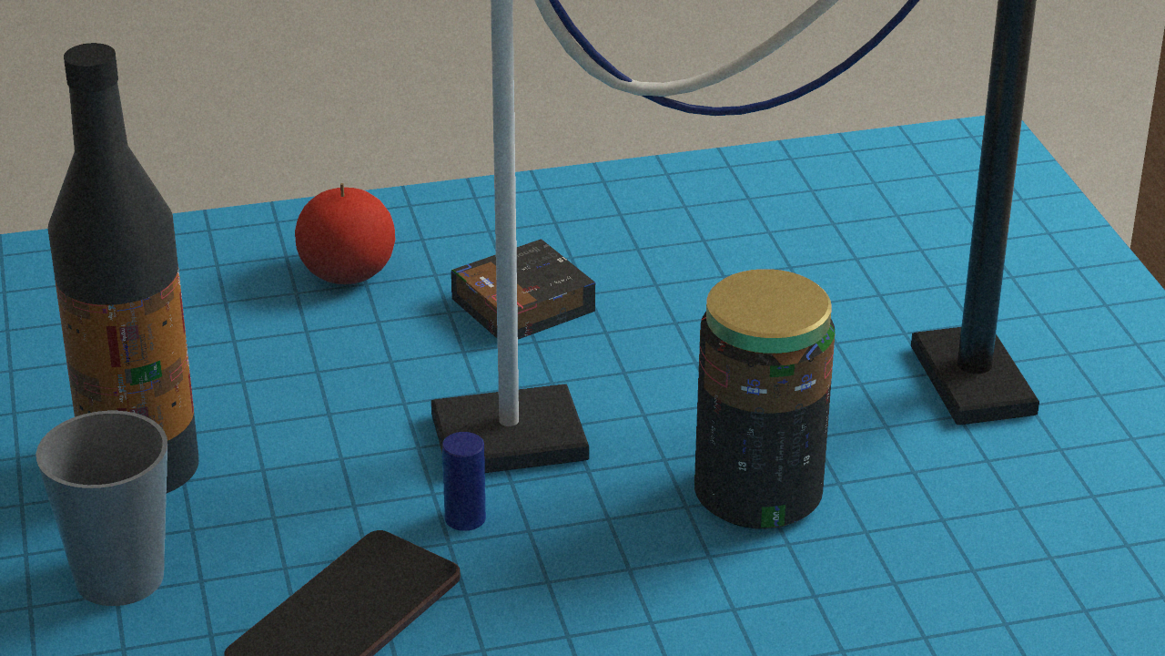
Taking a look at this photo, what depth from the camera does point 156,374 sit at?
1.47m

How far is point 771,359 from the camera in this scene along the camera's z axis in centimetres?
141.9

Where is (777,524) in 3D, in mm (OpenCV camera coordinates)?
(124, 124, 1487)

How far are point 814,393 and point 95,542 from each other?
1.453 ft

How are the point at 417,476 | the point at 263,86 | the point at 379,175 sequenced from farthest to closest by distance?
the point at 263,86 > the point at 379,175 > the point at 417,476

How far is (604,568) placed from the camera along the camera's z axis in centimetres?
146.2

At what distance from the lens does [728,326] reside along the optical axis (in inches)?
55.90

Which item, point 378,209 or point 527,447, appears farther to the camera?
point 378,209

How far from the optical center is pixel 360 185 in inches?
146.41

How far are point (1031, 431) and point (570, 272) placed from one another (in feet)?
1.15

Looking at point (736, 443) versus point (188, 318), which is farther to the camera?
point (188, 318)

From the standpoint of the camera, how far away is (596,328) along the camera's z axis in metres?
1.69

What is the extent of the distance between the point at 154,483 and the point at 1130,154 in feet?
8.87

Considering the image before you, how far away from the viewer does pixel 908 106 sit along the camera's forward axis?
3.94 metres

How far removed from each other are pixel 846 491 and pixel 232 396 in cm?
42.5

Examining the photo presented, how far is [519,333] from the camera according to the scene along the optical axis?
167.0 cm

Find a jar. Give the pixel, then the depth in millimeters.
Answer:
(764, 398), 1432 millimeters

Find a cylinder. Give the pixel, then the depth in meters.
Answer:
[464, 481], 1.470 meters

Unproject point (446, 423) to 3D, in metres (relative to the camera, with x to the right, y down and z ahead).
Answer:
(-0.091, 0.063, 1.564)
